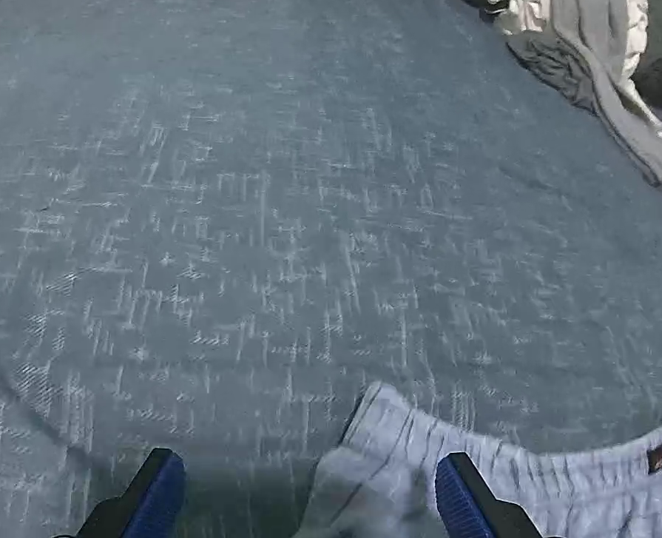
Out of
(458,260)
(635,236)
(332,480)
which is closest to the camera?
(332,480)

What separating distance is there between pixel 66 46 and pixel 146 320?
241mm

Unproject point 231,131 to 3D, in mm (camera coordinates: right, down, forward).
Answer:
(-52, -75, 234)

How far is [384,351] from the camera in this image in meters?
0.177

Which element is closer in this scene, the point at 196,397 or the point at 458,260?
the point at 196,397

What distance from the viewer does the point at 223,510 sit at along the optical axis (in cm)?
12.2

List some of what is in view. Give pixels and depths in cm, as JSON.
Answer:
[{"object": "plaid boxer shorts", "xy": [621, 513], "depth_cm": 15.3}, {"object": "blue bedspread", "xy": [158, 198], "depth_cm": 19.2}]

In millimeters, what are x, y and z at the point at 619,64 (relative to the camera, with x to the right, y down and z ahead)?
(464, -348, 581)

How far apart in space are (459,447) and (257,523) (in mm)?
81

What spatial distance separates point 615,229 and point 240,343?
0.317 meters

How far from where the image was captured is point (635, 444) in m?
0.176

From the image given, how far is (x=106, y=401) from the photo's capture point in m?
0.132

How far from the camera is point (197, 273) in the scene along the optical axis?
17.4cm

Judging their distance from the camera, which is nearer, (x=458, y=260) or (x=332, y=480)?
(x=332, y=480)

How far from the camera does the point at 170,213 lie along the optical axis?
0.618ft

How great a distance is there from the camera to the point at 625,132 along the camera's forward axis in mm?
460

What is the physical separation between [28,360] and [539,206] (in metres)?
0.302

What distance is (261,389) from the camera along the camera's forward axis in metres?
0.152
